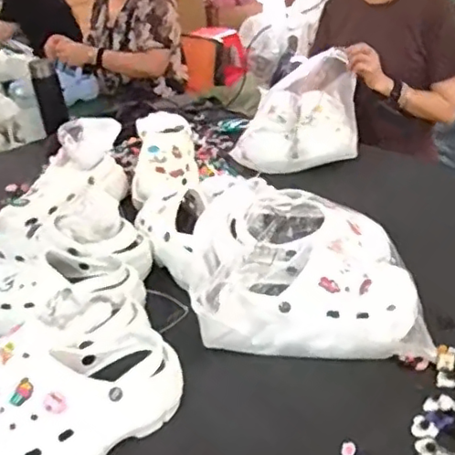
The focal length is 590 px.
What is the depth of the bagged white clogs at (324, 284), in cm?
78.4
